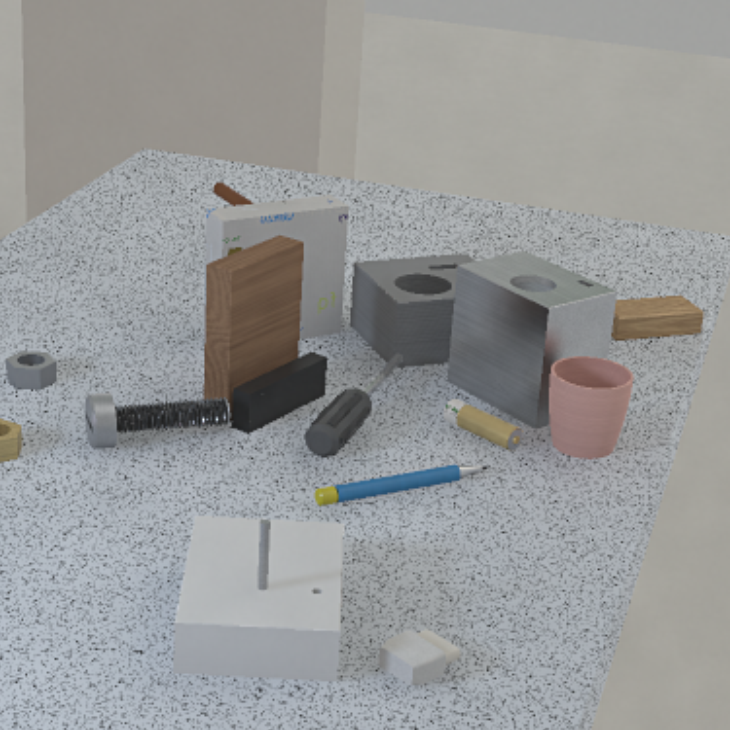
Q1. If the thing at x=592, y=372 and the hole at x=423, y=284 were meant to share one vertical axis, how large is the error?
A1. about 16.0cm

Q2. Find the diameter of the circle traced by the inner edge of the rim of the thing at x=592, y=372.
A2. about 4.4cm

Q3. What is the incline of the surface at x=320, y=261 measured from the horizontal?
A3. about 90°

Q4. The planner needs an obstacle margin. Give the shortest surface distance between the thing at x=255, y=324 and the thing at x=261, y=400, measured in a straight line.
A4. about 0.5cm

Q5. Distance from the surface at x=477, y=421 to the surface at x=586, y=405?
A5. about 6.6cm

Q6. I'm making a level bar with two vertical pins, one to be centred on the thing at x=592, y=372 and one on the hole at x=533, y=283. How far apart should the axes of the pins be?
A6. about 6.5cm

